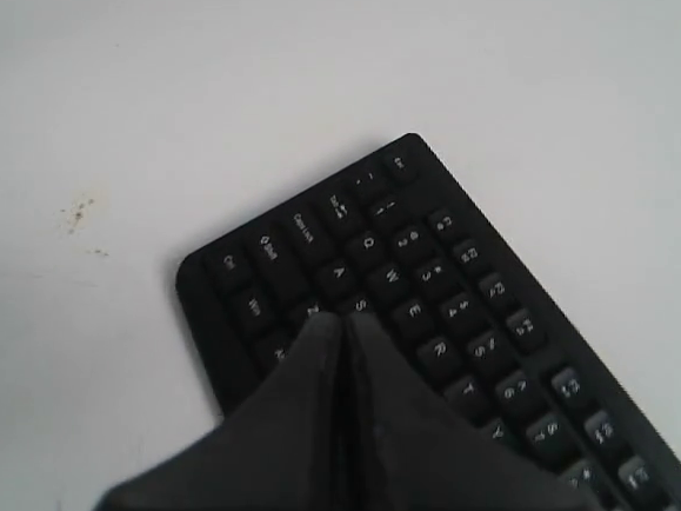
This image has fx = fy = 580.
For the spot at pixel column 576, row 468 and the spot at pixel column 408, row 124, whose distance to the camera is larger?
The spot at pixel column 408, row 124

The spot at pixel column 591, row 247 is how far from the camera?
11.2 inches

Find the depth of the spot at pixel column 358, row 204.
10.8 inches

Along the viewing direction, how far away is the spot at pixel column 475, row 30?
13.5 inches

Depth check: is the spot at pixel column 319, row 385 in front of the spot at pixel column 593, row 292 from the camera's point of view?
Yes

